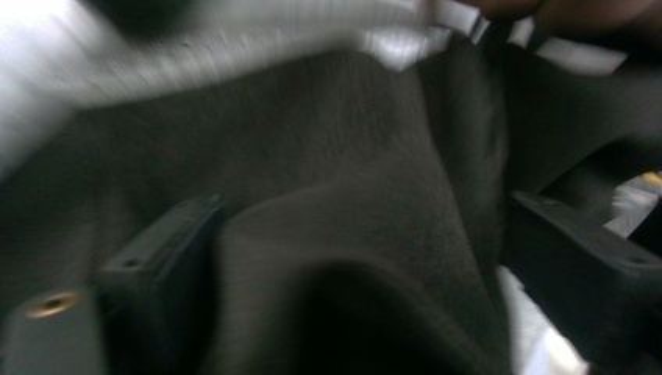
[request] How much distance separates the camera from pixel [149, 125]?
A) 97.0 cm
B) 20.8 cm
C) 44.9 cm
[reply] B) 20.8 cm
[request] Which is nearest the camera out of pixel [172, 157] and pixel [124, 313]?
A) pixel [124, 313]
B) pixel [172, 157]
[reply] A) pixel [124, 313]
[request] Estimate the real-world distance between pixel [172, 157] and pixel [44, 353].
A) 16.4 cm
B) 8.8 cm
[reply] A) 16.4 cm
